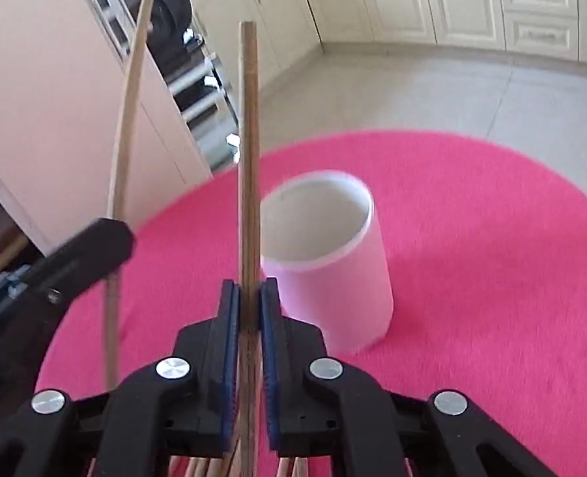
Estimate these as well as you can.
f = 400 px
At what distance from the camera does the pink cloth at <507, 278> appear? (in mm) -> 281
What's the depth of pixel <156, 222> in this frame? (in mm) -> 463
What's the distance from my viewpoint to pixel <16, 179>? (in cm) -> 40.9
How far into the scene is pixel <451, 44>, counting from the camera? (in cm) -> 186.1
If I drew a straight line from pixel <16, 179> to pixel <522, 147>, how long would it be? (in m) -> 1.557
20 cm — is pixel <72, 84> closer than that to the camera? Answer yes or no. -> no
